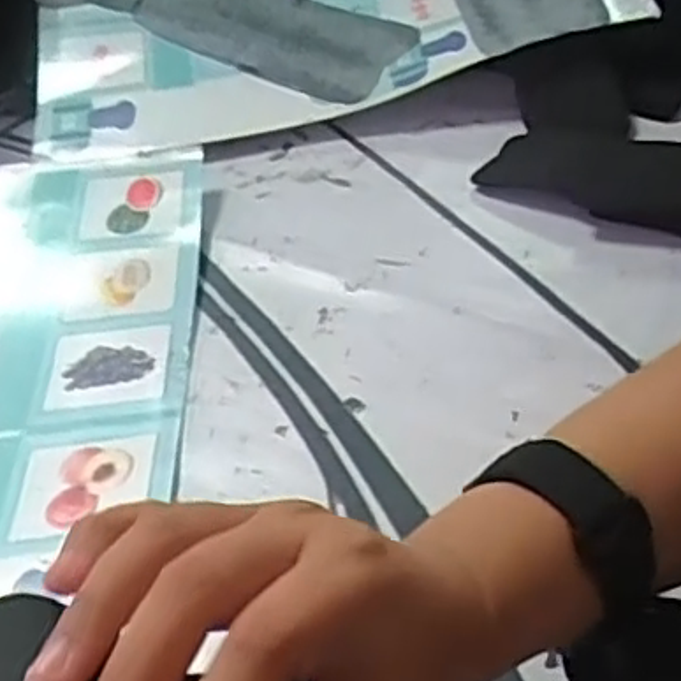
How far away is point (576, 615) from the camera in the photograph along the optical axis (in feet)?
1.041

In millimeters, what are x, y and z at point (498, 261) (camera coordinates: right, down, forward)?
(99, -50, 614)

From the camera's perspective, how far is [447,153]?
0.734 metres

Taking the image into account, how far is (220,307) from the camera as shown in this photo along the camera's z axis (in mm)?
629

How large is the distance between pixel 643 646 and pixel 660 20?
532 millimetres

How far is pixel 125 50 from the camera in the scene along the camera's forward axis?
32.89 inches

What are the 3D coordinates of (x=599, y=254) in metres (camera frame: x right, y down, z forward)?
(0.160, -0.053, 0.603)

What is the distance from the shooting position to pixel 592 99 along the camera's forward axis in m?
0.719

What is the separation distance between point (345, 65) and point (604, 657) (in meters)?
0.579

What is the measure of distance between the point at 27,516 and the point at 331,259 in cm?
24.3

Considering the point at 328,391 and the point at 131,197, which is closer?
the point at 328,391

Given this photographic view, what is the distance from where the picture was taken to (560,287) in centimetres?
60.0

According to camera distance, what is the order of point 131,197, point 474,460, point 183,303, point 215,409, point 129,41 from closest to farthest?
1. point 474,460
2. point 215,409
3. point 183,303
4. point 131,197
5. point 129,41

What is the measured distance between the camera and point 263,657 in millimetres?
217

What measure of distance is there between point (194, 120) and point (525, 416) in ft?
1.416

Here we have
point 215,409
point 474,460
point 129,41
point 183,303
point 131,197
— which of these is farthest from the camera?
point 129,41

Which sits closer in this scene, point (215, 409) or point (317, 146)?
point (215, 409)

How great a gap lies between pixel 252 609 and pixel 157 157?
0.538m

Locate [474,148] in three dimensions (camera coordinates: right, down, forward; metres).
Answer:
(0.099, -0.142, 0.726)

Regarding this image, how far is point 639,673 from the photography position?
0.332 meters

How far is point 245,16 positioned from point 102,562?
27.61 inches

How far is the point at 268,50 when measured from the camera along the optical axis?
82.5 centimetres
